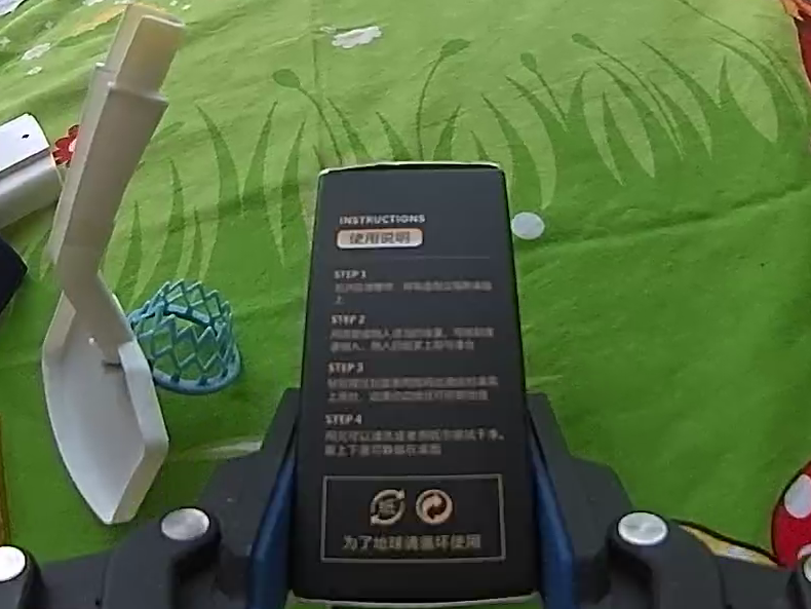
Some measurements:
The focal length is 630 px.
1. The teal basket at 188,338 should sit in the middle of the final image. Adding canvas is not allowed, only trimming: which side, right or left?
right
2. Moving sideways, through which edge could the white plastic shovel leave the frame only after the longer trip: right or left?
right
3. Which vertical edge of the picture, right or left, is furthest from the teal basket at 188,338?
right
